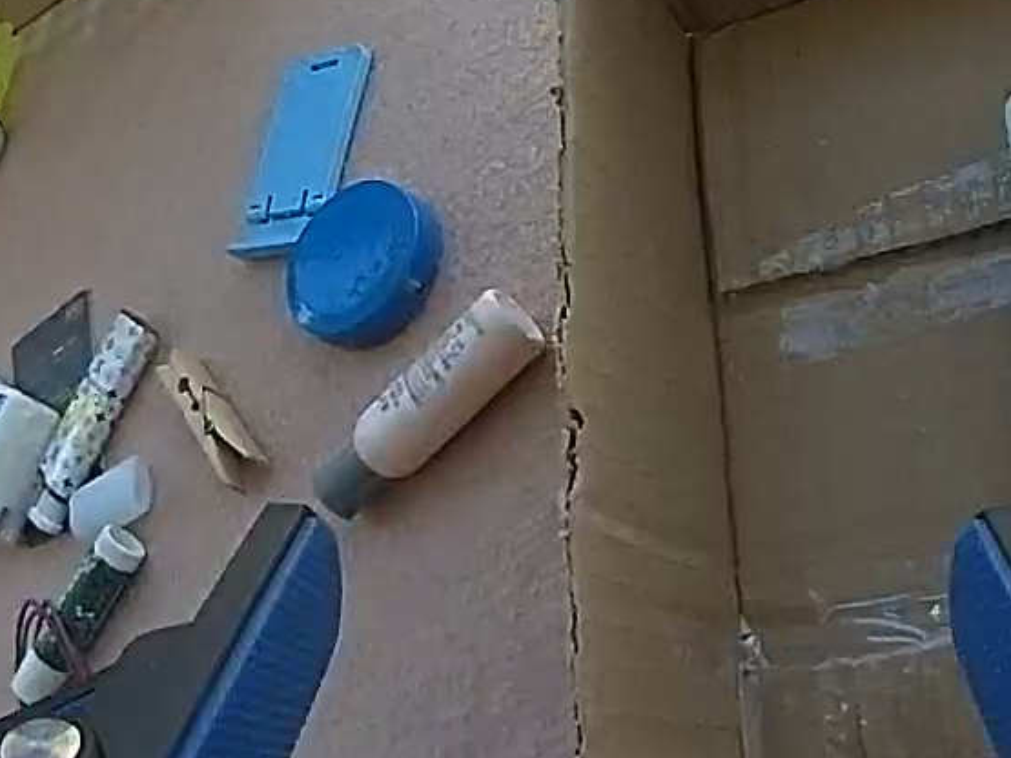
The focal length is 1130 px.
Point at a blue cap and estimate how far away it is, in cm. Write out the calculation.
Pixel: (365, 265)
Endpoints: (326, 339), (403, 185)
Apparent span = √((403 - 326)² + (339 - 185)²) = 172 px
True span ≈ 4.8 cm
Depth = focal length · true span / apparent span = 1130 · 4.8 / 172 = 31.5 cm
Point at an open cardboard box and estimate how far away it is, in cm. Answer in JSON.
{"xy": [636, 427], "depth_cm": 20.9}
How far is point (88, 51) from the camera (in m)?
0.481
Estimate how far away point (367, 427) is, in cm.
27.6
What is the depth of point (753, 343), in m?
0.248
